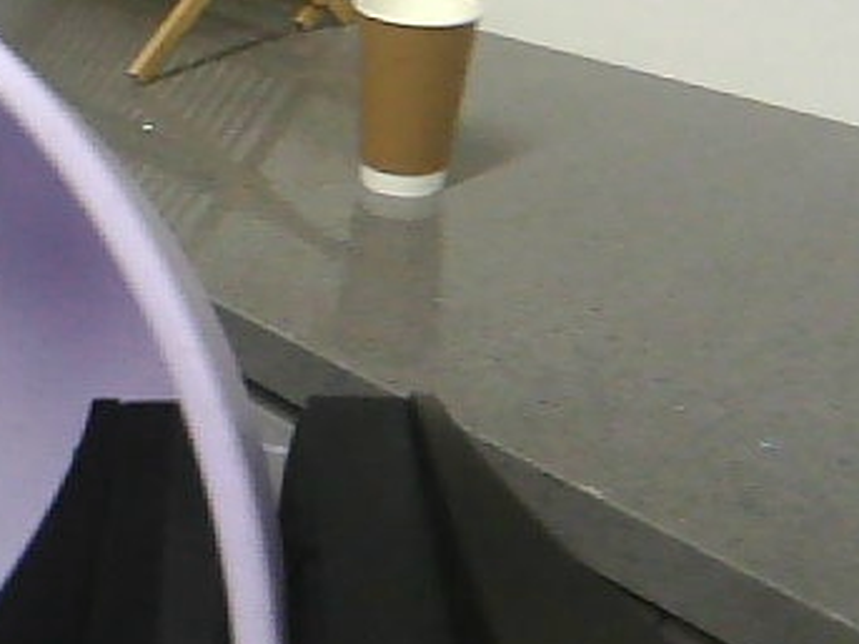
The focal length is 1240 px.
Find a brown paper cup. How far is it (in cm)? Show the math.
Location: (416, 28)
Edge pixels: (361, 92), (462, 92)
Span in pixels = 462 - 361 = 101 px
Physical span ≈ 6.8 cm
Depth = focal length * physical span / span in pixels = 1240 * 6.8 / 101 = 83.5 cm
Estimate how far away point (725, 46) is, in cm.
109.7
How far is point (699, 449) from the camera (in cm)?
60.4
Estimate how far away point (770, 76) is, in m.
1.078
